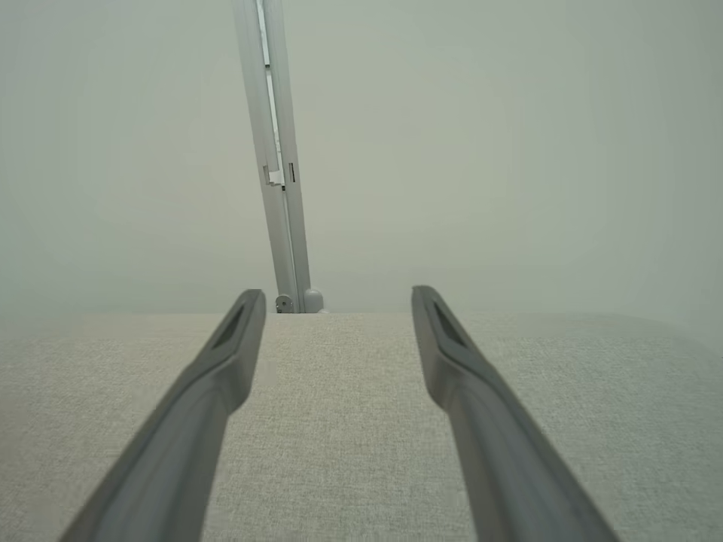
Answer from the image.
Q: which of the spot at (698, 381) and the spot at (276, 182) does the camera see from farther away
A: The spot at (276, 182).
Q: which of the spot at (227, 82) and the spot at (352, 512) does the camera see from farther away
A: The spot at (227, 82).
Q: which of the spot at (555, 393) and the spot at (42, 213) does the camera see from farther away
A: The spot at (42, 213).
